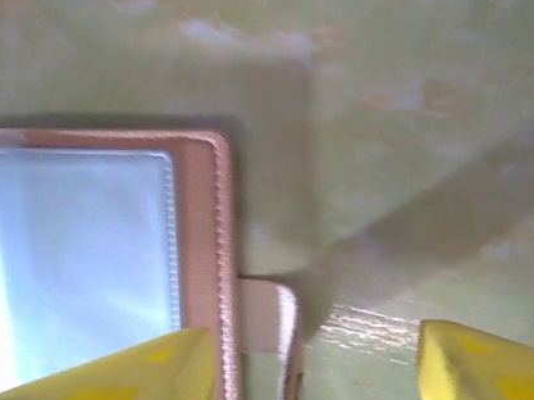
How far does the hand need to go straight ahead to be even with the card holder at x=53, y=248? Answer in a sentence.
Along the gripper's pointing direction, the card holder lies ahead of the fingertips by 45 mm.

Left or right of the claw is the card holder? Answer in a sentence.
To bring the tool in line with the card holder, nudge it left.

